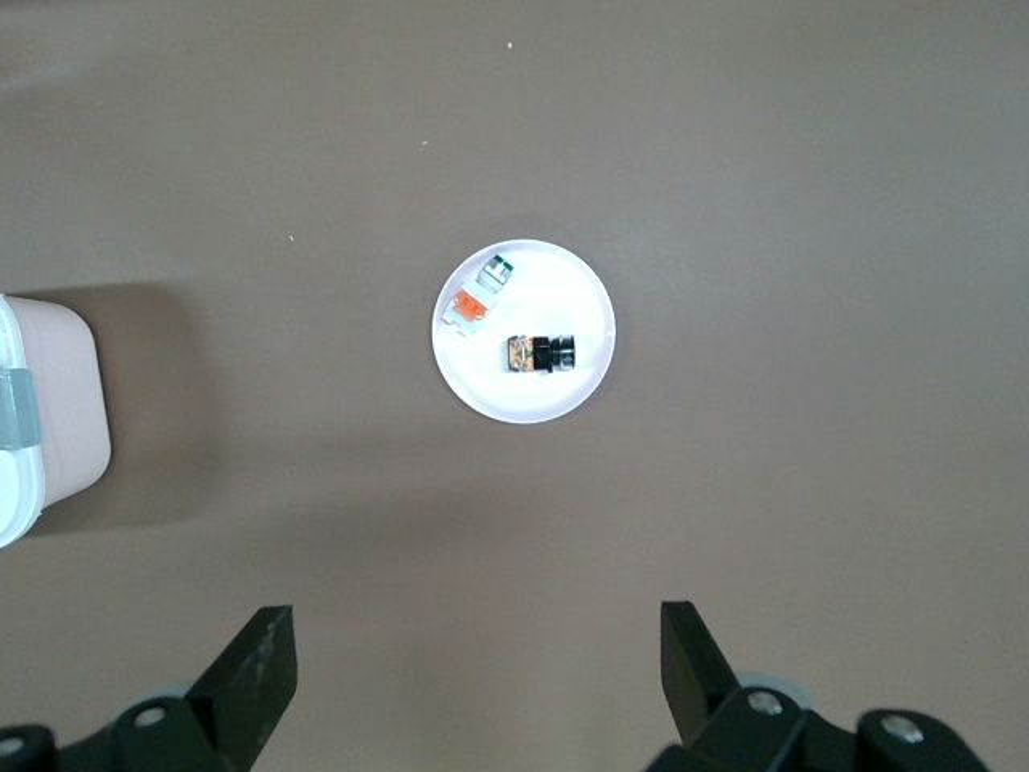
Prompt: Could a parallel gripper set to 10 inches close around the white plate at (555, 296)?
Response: Yep.

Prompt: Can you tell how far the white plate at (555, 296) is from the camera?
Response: The camera is 634 millimetres from the white plate at (555, 296).

